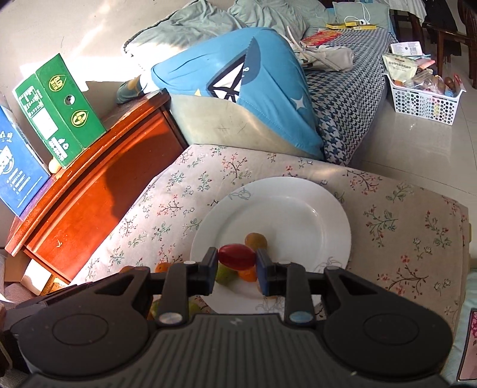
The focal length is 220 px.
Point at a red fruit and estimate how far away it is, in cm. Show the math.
Position in the image: (235, 256)
Edge pixels: (237, 243), (237, 270)
Size in the image = 270 - 243 = 27 px
True size: about 1.7 cm
Distance from the camera = focal length * true size / size in the image = 220 * 1.7 / 27 = 13.9 cm
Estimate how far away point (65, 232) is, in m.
0.36
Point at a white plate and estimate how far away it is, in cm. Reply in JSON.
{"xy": [303, 224], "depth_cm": 27.0}
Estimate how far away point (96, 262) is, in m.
0.39
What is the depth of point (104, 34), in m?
0.56
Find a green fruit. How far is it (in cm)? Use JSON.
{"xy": [226, 275], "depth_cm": 24.2}
